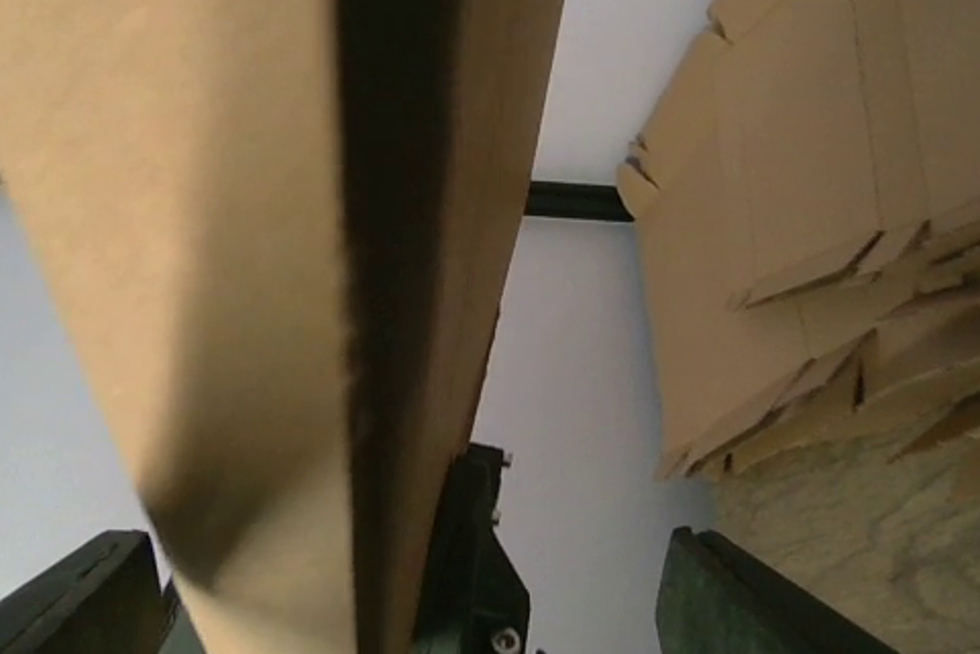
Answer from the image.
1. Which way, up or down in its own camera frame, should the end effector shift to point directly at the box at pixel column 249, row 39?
up
